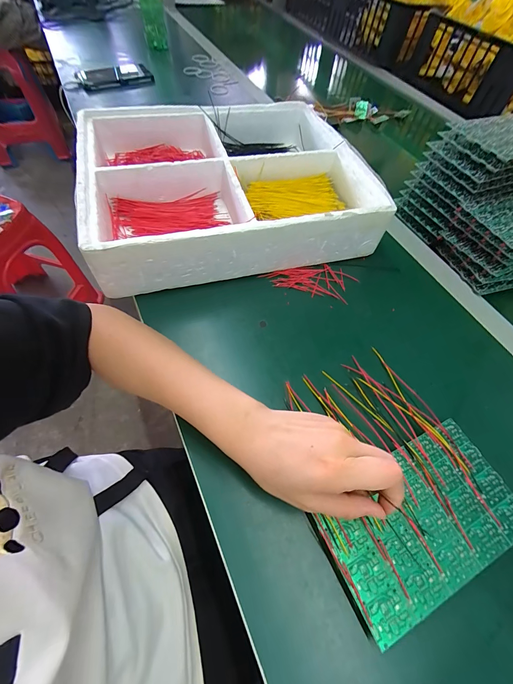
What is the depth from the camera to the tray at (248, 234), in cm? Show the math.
Edges: (74, 207), (388, 191)
True size across the line of sight ≈ 46.7 cm
Apparent size = √((388 − 74)² + (207 − 191)²) = 314 px
Focal length ≈ 300 px
Depth = focal length × true size ÷ apparent size = 300 × 46.7 ÷ 314 = 44.6 cm
